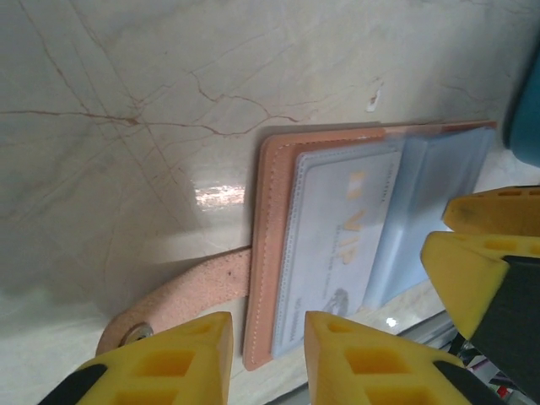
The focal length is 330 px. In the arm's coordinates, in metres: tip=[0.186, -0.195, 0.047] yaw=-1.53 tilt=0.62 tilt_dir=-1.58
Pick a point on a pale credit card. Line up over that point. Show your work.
Pale credit card: at (343, 185)
Where the gripper would land: (215, 271)
Gap right in the picture: about 0.053 m
Gap up in the picture: about 0.021 m
Picture right, in the arm's axes = (cos(yaw), sin(yaw)) = (cos(-1.53), sin(-1.53)) = (0.041, -0.999)
Picture up, in the arm's axes = (-sin(yaw), cos(yaw)) = (0.999, 0.041)
Move = gap right * picture right + gap up * picture up = 0.053 * (0.041, -0.999) + 0.021 * (0.999, 0.041) = (0.023, -0.052) m
Goal = tip + move = (0.186, -0.195) + (0.023, -0.052) = (0.209, -0.247) m
Distance to move = sqrt(0.023^2 + (-0.052)^2) = 0.057 m
Lined up before the move (within 0.02 m)? 0.057 >= 0.02, so no
